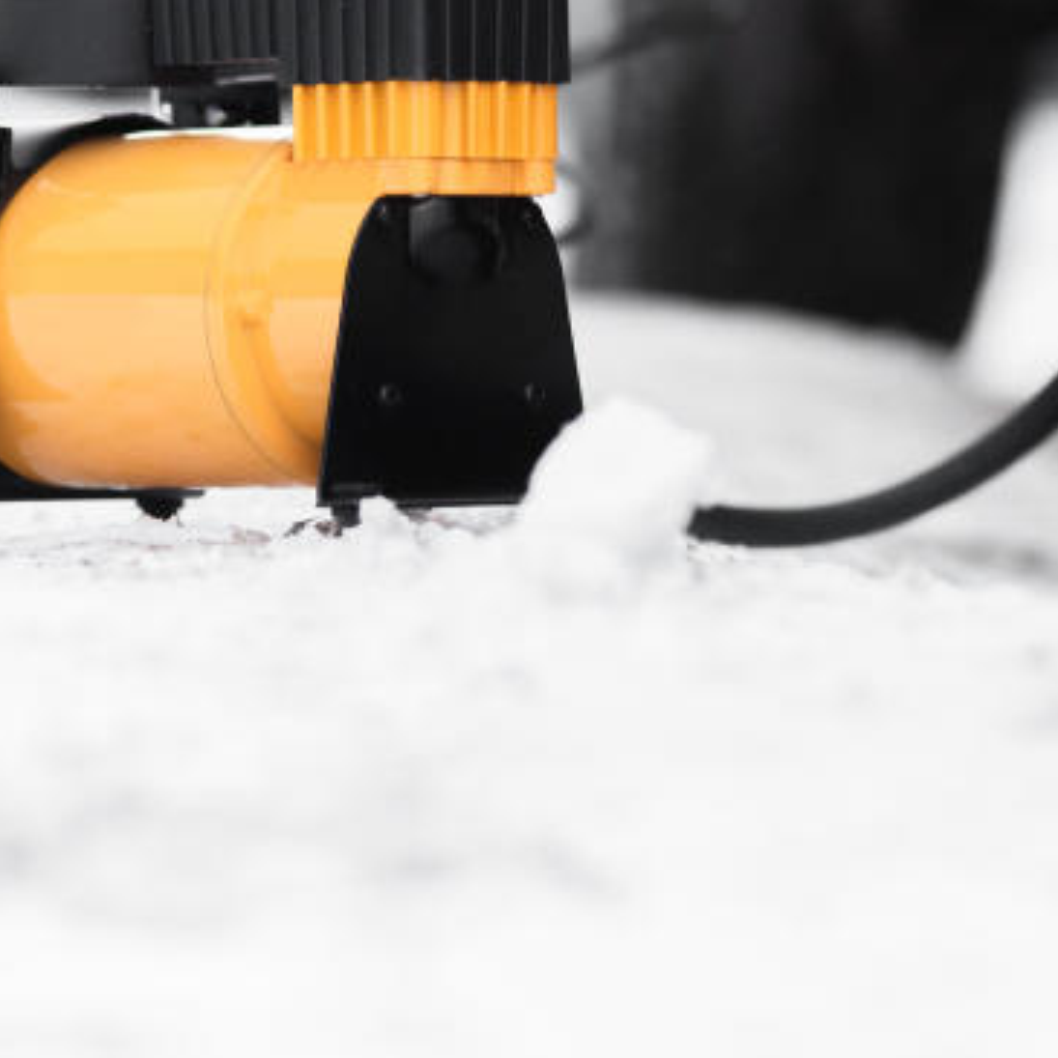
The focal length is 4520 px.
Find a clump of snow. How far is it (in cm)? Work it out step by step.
Position in the image: (615, 494)
Opposite edges: (540, 557), (691, 430)
Span in the image = √((691 − 540)² + (557 − 430)²) = 197 px
Physical span ≈ 4.5 cm
Depth = focal length × physical span / span in the image = 4520 × 4.5 / 197 = 103.2 cm
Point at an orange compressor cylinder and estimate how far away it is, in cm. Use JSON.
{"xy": [213, 279], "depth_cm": 105.8}
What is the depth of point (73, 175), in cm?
110.4
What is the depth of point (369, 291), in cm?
104.5
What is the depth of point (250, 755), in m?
0.887
